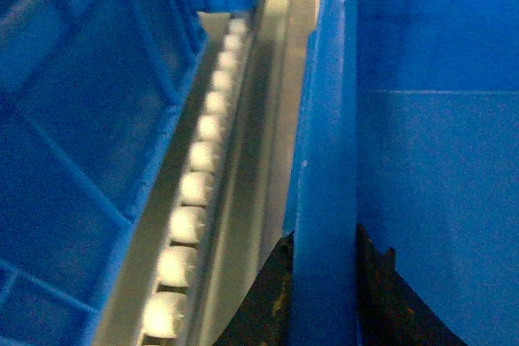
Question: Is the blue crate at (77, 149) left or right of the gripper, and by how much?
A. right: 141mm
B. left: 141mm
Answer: B. left: 141mm

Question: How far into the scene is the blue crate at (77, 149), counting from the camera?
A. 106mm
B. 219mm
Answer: B. 219mm

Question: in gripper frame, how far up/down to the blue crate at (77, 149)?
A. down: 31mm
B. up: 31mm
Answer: A. down: 31mm

